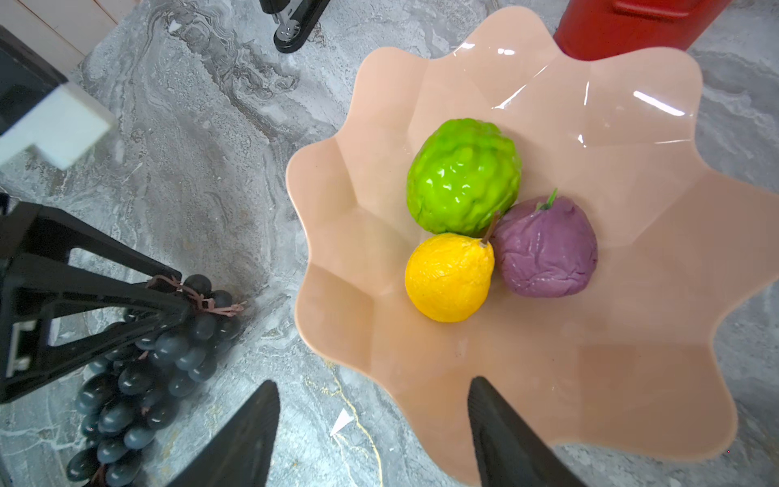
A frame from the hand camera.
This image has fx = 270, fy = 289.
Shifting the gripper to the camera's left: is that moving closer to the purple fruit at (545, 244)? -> no
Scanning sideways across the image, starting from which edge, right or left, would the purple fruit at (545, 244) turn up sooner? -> right
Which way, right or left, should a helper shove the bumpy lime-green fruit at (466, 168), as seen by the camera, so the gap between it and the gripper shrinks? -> left
